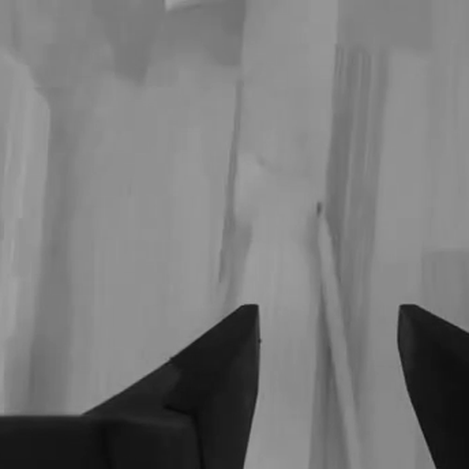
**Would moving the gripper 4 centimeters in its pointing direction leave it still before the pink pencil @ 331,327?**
Yes.

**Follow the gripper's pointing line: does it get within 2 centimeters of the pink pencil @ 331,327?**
No.

